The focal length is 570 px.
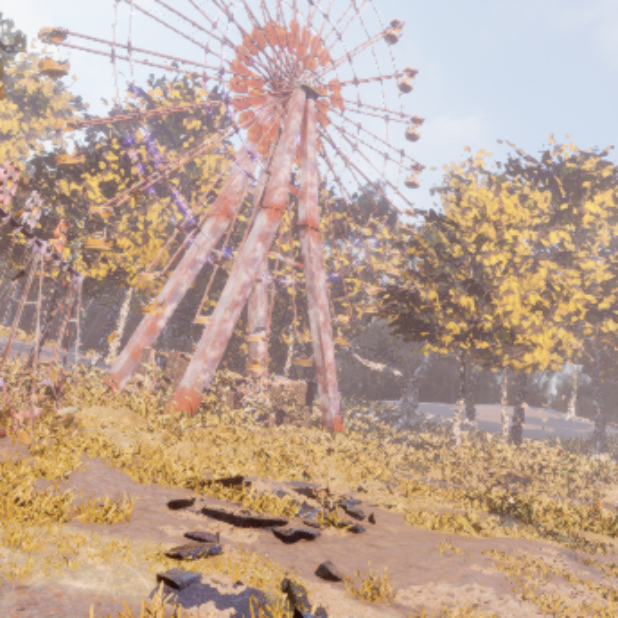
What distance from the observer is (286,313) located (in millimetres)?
72789

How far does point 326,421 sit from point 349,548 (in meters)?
33.3

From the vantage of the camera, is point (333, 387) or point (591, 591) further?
point (333, 387)

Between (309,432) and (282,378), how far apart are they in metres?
7.96

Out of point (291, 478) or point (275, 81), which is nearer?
point (291, 478)

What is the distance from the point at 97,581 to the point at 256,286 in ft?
127

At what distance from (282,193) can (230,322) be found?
1099 centimetres

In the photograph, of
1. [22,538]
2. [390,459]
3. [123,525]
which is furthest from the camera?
[390,459]

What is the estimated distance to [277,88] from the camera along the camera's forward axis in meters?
47.6

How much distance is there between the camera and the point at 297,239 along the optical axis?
243 feet

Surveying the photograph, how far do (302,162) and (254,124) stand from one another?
5180mm

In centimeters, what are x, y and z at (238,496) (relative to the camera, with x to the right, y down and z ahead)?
(-180, 453, 1556)

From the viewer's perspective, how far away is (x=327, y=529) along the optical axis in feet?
47.5

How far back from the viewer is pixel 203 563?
10166 mm

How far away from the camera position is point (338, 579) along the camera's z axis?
34.6 feet

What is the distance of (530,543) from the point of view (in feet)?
52.8

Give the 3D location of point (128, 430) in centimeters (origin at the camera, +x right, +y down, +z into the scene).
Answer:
(-767, 486, 2557)

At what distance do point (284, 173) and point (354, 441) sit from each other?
20.1m

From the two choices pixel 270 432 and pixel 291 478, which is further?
pixel 270 432

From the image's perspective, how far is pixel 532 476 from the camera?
43.0m

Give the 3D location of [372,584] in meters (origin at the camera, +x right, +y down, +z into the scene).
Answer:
(0.98, 4.15, 9.94)

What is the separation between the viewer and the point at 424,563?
40.8 feet

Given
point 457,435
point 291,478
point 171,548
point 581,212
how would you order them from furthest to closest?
point 581,212, point 457,435, point 291,478, point 171,548
